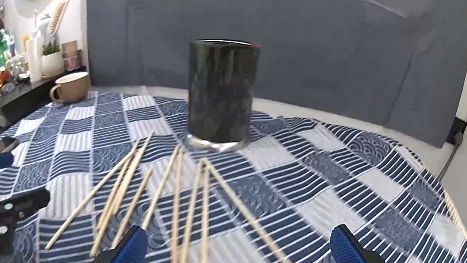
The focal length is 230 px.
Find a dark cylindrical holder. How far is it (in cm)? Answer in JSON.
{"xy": [222, 68], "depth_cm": 29.0}
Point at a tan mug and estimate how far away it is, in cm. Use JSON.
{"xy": [71, 88], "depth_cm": 45.9}
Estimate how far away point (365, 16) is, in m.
0.39
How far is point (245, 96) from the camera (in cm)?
32.8
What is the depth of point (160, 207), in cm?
24.4
